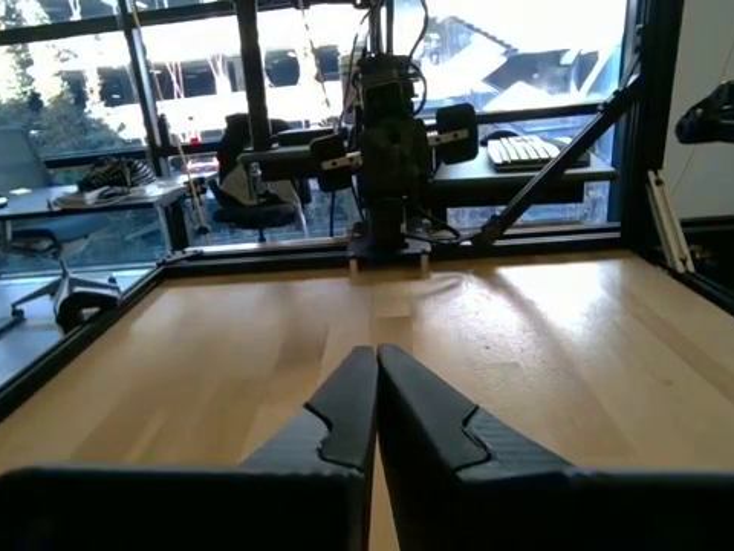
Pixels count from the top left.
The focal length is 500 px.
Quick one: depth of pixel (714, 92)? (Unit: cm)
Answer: Depth: 70.4 centimeters.
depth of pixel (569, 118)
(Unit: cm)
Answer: Approximately 295.8 centimeters.
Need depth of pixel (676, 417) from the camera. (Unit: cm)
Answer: 38.9 centimeters or so.
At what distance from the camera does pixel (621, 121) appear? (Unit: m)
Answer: Roughly 0.755 meters.
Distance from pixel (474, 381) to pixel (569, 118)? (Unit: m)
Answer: Approximately 2.909 meters.
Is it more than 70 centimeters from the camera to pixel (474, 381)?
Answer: No.
